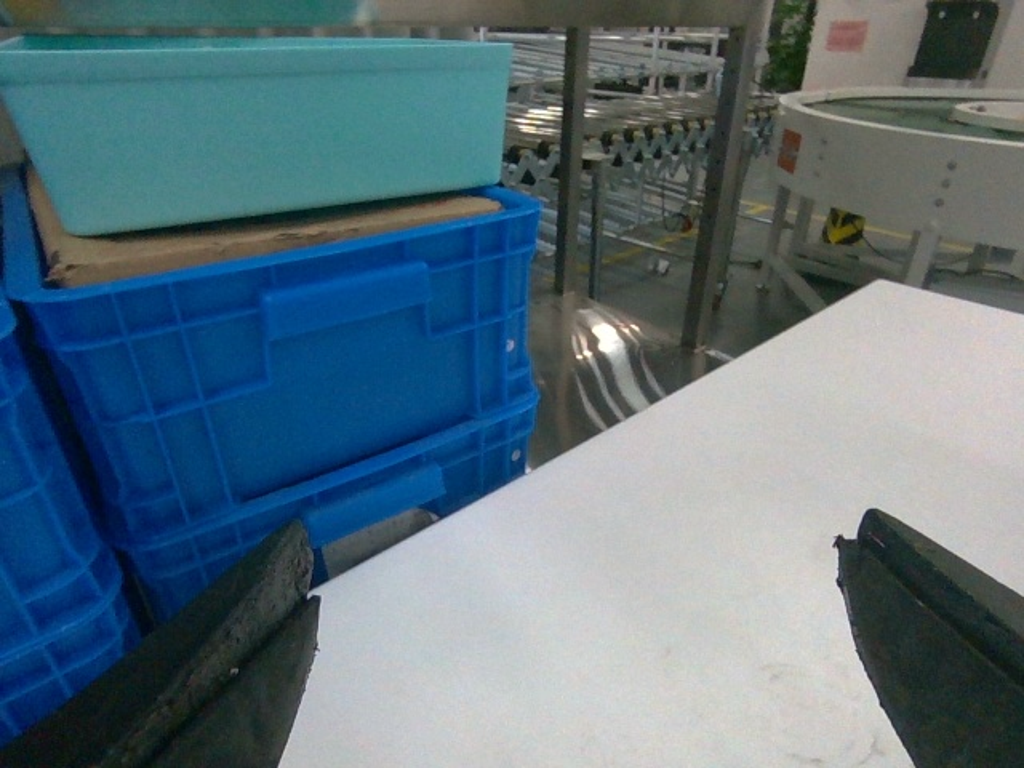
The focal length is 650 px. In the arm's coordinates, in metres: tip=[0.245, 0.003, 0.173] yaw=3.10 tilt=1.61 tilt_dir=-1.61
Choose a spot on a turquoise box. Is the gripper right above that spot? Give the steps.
Turquoise box: pixel (258, 111)
Going straight down, the gripper lands: below the picture
Offset right in the picture ~ -0.171 m
Offset up in the picture ~ 0.357 m
Picture right, in the arm's axes = (cos(yaw), sin(yaw)) = (cos(3.10), sin(3.10)) = (-0.999, 0.042)
Picture up, in the arm's axes = (-sin(yaw), cos(yaw)) = (-0.042, -0.999)
Move = offset right * picture right + offset up * picture up = -0.171 * (-0.999, 0.042) + 0.357 * (-0.042, -0.999) = (0.156, -0.364) m
Goal = tip + move = (0.245, 0.003) + (0.156, -0.364) = (0.401, -0.361) m
Distance to move = sqrt(0.156**2 + (-0.364)**2) = 0.396 m
Lined up (within 0.02 m)? 0.396 >= 0.02, so no
